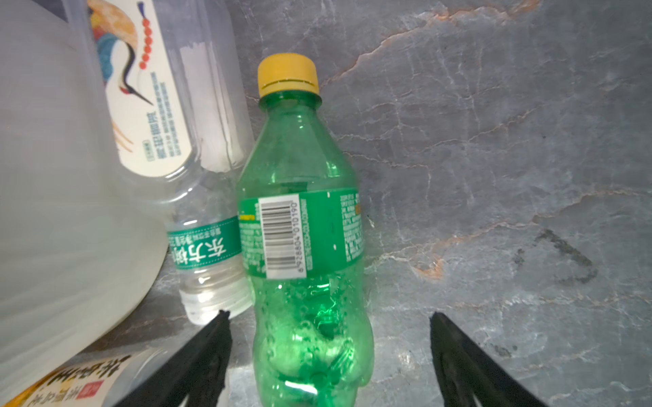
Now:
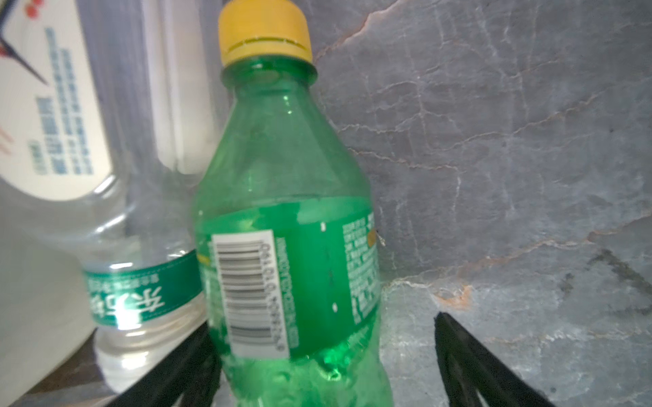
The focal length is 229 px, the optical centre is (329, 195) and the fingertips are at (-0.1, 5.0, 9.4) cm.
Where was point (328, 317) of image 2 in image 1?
[330, 252]
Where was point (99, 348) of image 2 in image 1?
[182, 290]
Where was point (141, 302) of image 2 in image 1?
[211, 249]
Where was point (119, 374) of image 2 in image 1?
[196, 309]
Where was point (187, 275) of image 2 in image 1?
[234, 235]
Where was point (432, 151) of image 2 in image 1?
[408, 154]
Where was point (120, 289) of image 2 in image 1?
[197, 240]
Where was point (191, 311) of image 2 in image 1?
[235, 263]
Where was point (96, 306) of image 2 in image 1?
[182, 255]
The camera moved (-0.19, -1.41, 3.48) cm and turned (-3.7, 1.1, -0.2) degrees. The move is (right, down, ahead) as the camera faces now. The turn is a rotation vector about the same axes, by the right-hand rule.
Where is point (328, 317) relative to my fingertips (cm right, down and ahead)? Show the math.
Same point in image 1: (330, 252)
Lens distortion: small
Without the rotation = (330, 252) rotated by (3.7, -1.1, 0.2) degrees = (325, 237)
Shift in y = 237 - 317 = -80 px
Pixels from centre = 237 - 195 = 42 px
Depth = (focal length × move down - pixels from centre × move ahead) / shift = (229 × (-1.41) - 42 × 3.48) / (-80) = (-322.89 - 146.16) / (-80) = -469.05 / (-80) = 5.9 cm
Right of the camera ≈ 0.0 cm
Down from the camera ≈ 2.9 cm
Offset = (right, down, depth) - fingertips = (0.0, 2.9, 5.9) - (-0.1, 5.0, 9.4) = (0.1, -2.1, -3.5) cm
Between the fingers? no
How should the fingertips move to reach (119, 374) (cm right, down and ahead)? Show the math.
Same point in image 1: (196, 309)
Lens distortion: small
Without the rotation = (196, 309) rotated by (3.7, -1.1, 0.2) degrees = (194, 292)
Shift in y = 292 - 374 = -82 px
Pixels from centre = 292 - 195 = 97 px
Depth = (focal length × move down - pixels from centre × move ahead) / shift = (229 × (-1.41) - 97 × 3.48) / (-82) = (-322.89 - 337.56) / (-82) = -660.45 / (-82) = 8.1 cm
Right of the camera ≈ -7.4 cm
Down from the camera ≈ 5.9 cm
Offset = (right, down, depth) - fingertips = (-7.4, 5.9, 8.1) - (-0.1, 5.0, 9.4) = (-7.3, 0.9, -1.3) cm
Between the fingers? no
